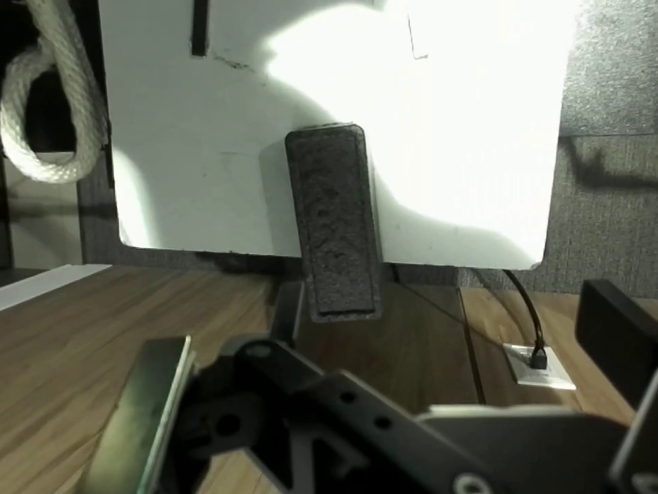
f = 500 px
flat white rectangular platform in frame - Yes
